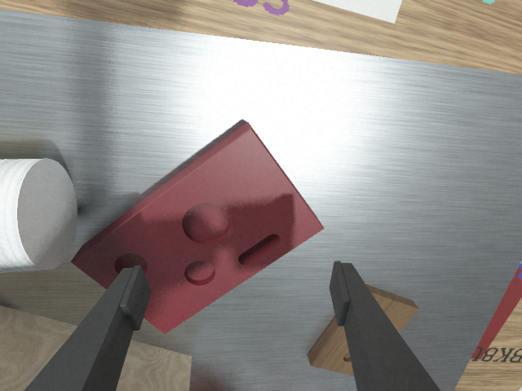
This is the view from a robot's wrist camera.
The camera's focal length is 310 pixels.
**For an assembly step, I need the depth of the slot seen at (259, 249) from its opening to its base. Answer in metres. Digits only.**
0.007

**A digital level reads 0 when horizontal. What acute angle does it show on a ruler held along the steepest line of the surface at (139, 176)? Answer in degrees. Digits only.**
0

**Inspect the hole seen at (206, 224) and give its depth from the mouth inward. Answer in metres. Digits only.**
0.003

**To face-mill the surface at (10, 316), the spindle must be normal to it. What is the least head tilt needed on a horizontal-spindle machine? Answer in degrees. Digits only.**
0

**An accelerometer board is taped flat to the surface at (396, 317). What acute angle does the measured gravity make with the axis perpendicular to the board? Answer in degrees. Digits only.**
0

